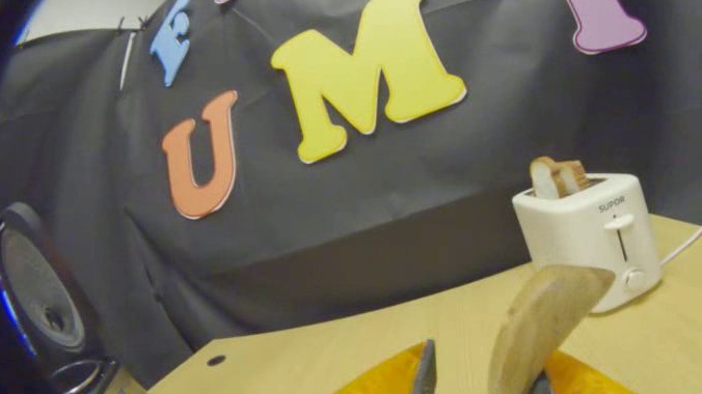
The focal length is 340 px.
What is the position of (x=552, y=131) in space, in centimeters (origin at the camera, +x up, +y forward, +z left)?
(13.0, 47.2, -31.8)

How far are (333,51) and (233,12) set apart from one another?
464 mm

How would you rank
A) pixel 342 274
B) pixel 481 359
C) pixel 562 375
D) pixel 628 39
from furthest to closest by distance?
pixel 342 274 → pixel 628 39 → pixel 481 359 → pixel 562 375

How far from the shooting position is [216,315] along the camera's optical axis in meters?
0.878

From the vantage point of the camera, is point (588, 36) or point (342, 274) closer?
point (588, 36)

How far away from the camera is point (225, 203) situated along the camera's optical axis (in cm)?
79.7

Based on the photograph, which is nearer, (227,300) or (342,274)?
(342,274)

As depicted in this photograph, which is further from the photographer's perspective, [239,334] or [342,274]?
[239,334]

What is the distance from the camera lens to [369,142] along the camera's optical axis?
0.616 meters

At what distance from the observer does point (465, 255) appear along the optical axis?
0.573 meters

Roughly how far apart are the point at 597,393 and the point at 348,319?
1.986 ft

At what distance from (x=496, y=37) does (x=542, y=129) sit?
200mm

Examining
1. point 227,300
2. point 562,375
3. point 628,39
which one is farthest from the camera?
point 227,300

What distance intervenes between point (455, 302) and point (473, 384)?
245 mm

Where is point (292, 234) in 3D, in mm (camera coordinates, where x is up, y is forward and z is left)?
(-85, 708, 126)

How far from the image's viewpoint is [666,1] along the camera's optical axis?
1.057ft

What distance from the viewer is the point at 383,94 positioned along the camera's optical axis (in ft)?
1.947

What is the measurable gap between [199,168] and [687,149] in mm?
1098

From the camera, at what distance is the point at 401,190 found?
59.4 cm

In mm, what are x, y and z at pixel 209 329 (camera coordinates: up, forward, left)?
(-427, 911, 476)

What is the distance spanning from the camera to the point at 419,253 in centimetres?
60.1

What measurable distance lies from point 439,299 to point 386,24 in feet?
1.938

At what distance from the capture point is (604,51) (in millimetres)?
401
